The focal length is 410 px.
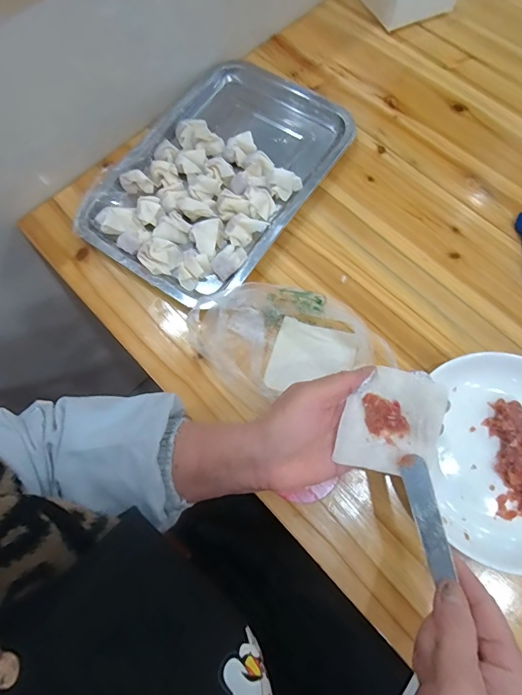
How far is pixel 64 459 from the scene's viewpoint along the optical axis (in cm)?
31.0

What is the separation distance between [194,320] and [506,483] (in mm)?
314

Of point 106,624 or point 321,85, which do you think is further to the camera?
point 321,85

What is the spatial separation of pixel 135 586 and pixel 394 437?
0.675 feet

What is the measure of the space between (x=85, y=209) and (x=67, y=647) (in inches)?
15.57

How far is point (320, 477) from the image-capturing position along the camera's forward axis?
1.065ft

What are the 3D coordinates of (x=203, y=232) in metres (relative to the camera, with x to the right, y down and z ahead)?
(-0.061, -0.124, 0.432)

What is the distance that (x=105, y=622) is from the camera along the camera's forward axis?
0.682 ft

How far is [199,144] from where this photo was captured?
0.460 metres

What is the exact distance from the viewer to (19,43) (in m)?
0.339

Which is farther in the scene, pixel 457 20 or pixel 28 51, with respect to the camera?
pixel 457 20

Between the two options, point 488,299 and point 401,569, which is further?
point 488,299

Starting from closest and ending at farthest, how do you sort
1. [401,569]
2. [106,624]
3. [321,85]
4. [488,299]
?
[106,624], [401,569], [488,299], [321,85]

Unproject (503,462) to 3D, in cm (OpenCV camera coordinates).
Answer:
(21.2, 9.9, 36.3)

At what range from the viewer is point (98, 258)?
44.2 centimetres

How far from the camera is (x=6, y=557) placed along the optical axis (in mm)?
203

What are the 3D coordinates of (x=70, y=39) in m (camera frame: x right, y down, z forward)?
(-0.178, -0.288, 0.367)

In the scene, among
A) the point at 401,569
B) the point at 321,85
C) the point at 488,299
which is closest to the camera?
the point at 401,569

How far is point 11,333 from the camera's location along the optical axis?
0.591 meters

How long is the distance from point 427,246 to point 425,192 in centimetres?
7.0

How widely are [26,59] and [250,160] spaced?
225mm

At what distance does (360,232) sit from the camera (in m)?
0.453

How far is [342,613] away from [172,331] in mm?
361
